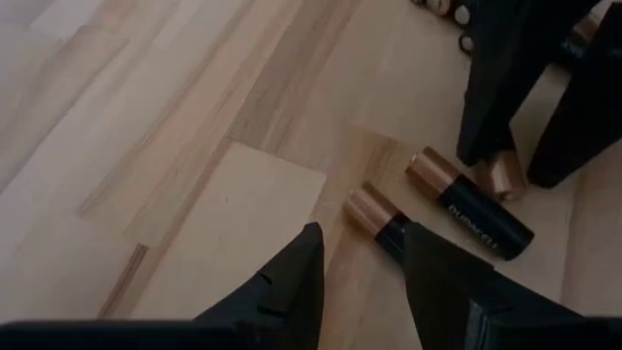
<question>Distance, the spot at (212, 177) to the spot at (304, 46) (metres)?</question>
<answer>0.076 m</answer>
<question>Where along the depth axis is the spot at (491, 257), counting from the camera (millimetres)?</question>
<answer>131 mm</answer>
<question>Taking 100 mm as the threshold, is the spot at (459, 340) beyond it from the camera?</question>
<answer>no</answer>
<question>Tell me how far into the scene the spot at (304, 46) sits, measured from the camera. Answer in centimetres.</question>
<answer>17.2 cm</answer>
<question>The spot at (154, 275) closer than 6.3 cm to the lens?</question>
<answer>no</answer>
